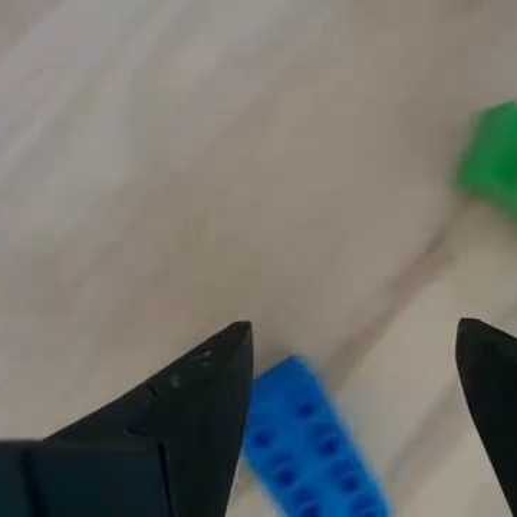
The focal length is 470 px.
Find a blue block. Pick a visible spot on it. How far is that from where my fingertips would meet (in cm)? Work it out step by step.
Where the fingertips would meet: at (354, 344), depth ≈ 11.0 cm
Blue block: at (299, 447), depth ≈ 15.1 cm
Forward = object depth - fingertip depth = 15.1 - 11.0 = 4.1 cm
Right of the fingertips ≈ -1.4 cm
Down from the fingertips ≈ 4.1 cm
Straight-line distance = √(forward² + right² + down²) = √(4.1² + (-1.4)² + 4.1²) = 6.0 cm
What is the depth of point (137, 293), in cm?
14.9
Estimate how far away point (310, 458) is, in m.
0.153
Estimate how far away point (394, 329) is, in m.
0.178
